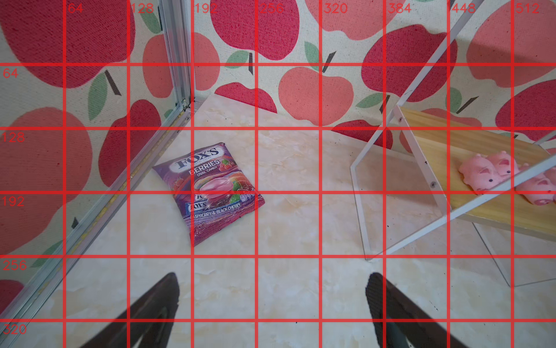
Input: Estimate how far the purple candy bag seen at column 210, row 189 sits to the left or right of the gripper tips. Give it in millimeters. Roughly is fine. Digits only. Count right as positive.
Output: -98
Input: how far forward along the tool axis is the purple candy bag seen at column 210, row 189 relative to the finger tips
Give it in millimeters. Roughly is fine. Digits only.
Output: 206
